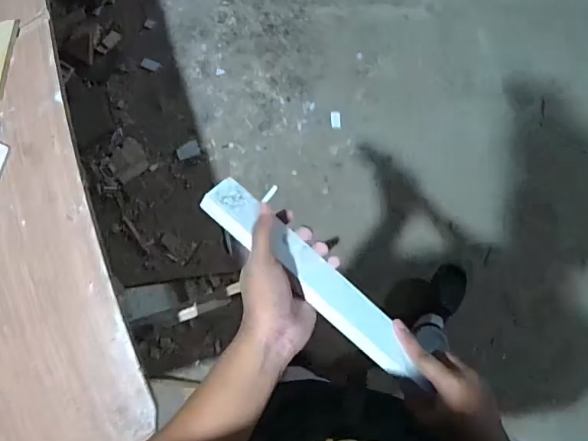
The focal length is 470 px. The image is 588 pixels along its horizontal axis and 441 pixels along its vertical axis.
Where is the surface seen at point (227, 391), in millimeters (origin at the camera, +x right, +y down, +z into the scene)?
(-60, 154, 403)

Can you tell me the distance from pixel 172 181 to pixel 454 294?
0.955 metres

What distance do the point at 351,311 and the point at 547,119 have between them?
138.5 cm

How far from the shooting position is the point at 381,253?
4.655ft

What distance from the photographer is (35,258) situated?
27.60 inches

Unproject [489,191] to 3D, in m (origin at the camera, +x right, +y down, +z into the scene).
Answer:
(0.630, -0.099, 1.428)

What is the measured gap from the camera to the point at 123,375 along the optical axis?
67.9 cm

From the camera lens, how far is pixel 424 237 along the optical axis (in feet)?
4.645

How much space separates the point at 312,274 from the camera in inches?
18.55

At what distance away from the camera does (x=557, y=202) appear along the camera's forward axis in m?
1.437

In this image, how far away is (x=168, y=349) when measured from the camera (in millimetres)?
1421

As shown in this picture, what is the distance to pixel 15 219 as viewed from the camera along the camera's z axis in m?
0.711

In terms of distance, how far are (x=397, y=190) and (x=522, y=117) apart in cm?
52.3

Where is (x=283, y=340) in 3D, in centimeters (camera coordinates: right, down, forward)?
(-0.9, 11.0, 42.0)

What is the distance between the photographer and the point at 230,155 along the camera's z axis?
58.19 inches
